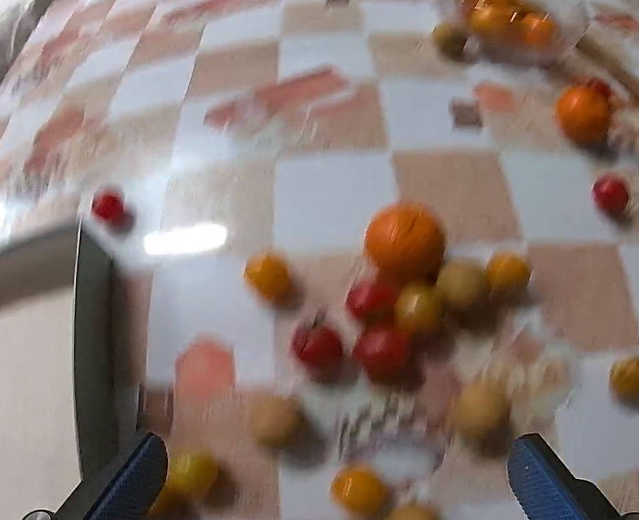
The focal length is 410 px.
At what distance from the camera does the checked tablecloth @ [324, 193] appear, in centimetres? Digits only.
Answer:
21.8
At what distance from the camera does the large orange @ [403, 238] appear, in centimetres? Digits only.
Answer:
17.3
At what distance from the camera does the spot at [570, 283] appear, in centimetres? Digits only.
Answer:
18.7
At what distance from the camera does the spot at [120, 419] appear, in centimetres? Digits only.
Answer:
17.3
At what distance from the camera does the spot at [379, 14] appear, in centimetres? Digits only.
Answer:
29.5
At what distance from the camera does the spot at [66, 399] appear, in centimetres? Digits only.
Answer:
17.5
